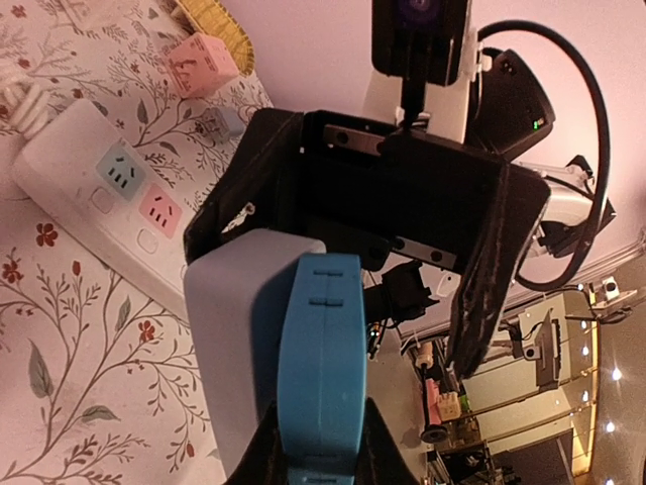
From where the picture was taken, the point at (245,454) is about 6 centimetres away.
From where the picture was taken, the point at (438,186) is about 14 centimetres away.
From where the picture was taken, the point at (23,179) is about 15 centimetres away.
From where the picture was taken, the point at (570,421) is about 357 centimetres away.
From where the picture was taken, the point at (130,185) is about 21 centimetres away.
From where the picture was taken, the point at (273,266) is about 9 centimetres away.
